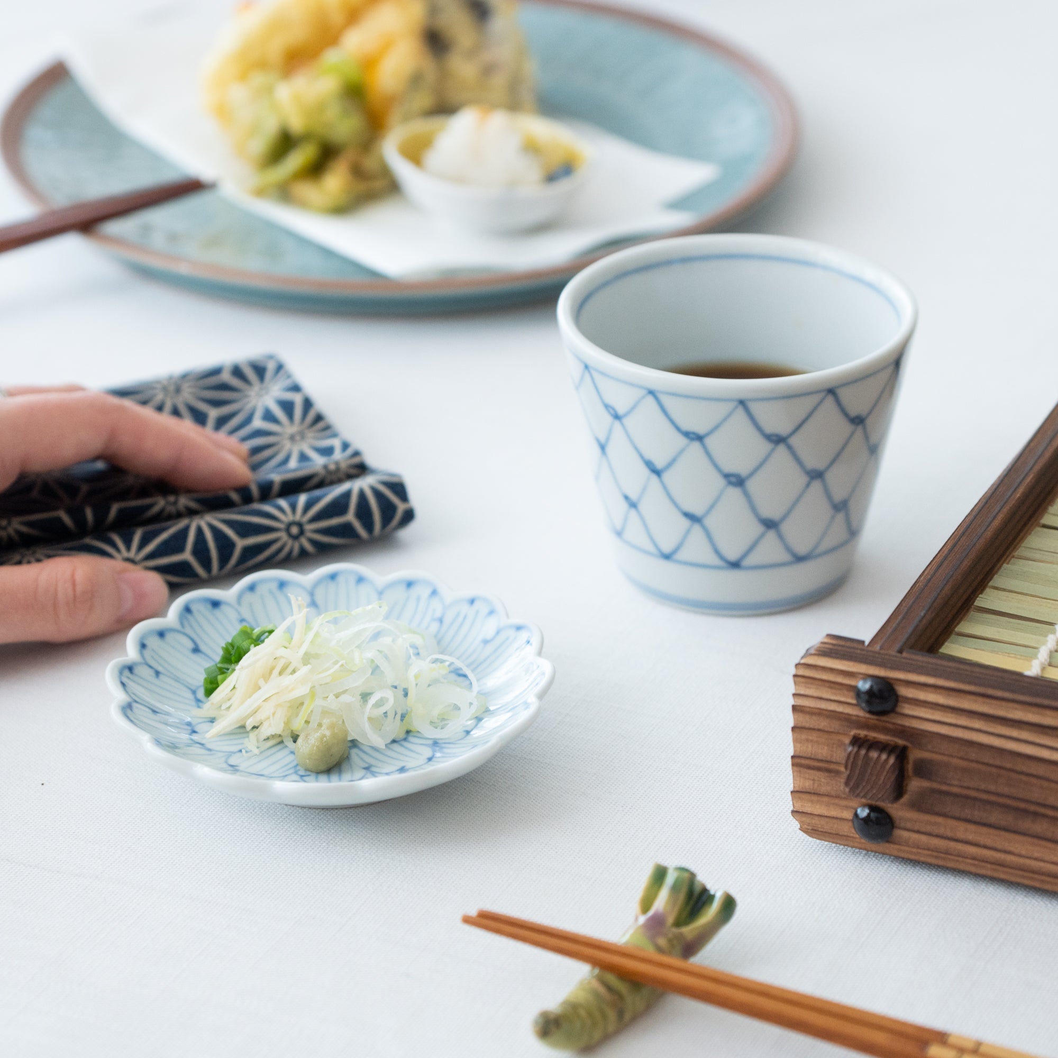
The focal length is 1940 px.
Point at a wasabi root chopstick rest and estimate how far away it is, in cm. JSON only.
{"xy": [651, 929], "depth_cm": 36.5}
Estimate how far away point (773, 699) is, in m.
0.433
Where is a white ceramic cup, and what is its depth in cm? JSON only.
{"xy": [736, 438], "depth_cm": 42.3}
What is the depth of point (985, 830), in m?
0.367
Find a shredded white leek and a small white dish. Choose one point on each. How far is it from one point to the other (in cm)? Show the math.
Shredded white leek: pixel (345, 681), depth ≈ 40.8 cm
Small white dish: pixel (367, 769), depth ≈ 39.8 cm
Gap across the image ≈ 1.8 cm
Depth gap = 40.8 − 39.8 = 1.0 cm
Straight-line distance = √(gap across the image² + depth gap²) = √(1.8² + 1.0²) = 2.1 cm
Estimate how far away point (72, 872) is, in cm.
39.4
